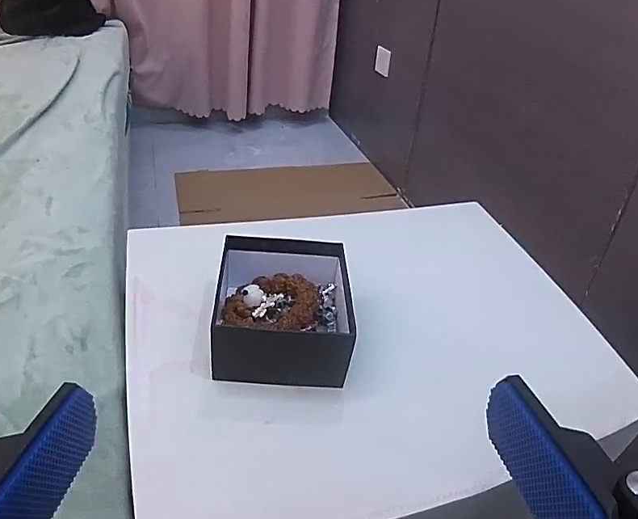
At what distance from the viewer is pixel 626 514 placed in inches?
2.49

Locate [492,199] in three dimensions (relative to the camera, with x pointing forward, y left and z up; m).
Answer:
(1.141, -0.419, 0.142)

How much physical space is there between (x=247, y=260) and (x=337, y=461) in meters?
0.20

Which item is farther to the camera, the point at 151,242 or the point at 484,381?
the point at 151,242

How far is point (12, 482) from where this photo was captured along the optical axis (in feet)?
0.23

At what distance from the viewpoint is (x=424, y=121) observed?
1.38m

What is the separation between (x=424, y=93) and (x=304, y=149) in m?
0.59

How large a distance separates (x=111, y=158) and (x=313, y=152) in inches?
45.95

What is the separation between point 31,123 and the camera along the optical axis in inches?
29.48

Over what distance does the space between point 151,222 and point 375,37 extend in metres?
0.97

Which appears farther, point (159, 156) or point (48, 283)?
point (159, 156)

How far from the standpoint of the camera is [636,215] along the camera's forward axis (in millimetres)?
741

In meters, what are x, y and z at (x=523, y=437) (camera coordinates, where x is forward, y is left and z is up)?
(0.094, -0.044, -0.038)

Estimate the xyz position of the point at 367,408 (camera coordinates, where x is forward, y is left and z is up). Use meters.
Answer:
(0.370, -0.038, -0.115)

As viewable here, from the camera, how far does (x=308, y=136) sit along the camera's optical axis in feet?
6.29

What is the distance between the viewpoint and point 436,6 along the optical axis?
48.06 inches

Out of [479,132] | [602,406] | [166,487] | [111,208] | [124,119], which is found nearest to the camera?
[166,487]

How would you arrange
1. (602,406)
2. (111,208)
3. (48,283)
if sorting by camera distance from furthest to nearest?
(111,208)
(48,283)
(602,406)

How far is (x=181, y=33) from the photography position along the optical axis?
5.342 feet

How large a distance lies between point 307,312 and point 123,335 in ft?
0.56

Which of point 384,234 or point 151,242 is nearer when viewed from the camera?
point 151,242

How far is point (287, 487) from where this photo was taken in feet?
1.01

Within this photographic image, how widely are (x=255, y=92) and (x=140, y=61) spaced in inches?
18.22
